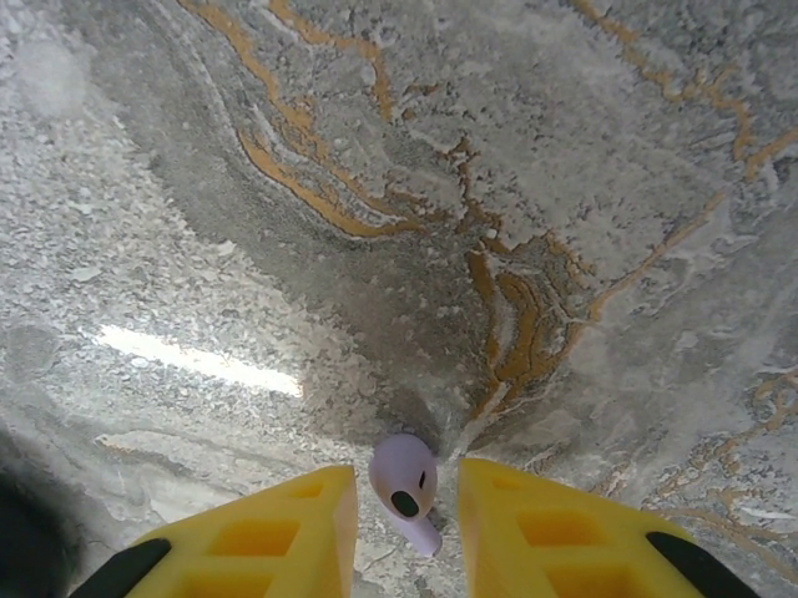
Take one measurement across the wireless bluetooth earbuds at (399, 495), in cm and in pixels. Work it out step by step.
Real size ≈ 1.1 cm
Edges: (378, 497), (435, 493)
Apparent size = √((435 - 378)² + (497 - 493)²) = 57 px
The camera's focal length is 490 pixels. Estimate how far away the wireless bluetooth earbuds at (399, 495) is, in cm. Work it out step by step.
Distance = focal length · real size / apparent size = 490 · 1.1 / 57 = 9.5 cm
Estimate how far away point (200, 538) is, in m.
0.064
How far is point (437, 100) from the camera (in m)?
0.078
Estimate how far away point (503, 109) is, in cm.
7.8
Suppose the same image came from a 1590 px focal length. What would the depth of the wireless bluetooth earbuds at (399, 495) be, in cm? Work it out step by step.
Distance = focal length · real size / apparent size = 1590 · 1.1 / 57 = 30.7 cm
